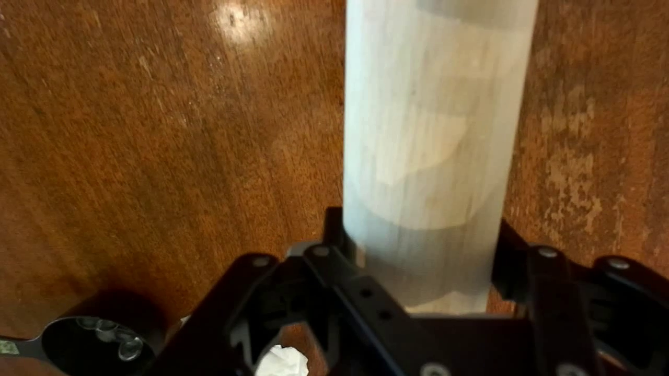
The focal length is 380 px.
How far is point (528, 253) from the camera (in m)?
0.123
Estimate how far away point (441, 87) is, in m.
0.104
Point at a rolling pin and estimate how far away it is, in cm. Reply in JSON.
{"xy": [437, 51], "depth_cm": 10.0}
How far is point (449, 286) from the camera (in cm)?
12.9
